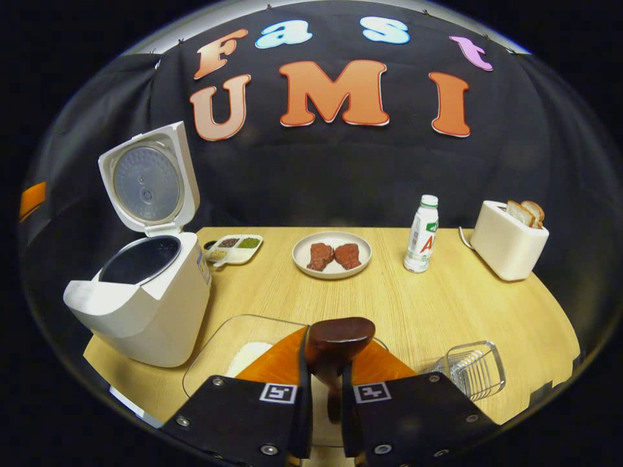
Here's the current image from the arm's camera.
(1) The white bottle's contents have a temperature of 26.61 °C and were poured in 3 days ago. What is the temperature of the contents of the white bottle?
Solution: The contents of the white bottle have a temperature of 26.61 °C.
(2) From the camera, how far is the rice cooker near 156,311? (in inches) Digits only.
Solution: 7.9
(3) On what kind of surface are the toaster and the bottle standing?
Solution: A light wooden tabletop
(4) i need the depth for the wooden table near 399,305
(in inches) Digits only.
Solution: 14.1
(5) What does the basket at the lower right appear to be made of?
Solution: The basket appears to be made of metal wire.
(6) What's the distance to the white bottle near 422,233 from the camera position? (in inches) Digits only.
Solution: 15.8
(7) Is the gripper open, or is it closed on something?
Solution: Closed on a dark brown object
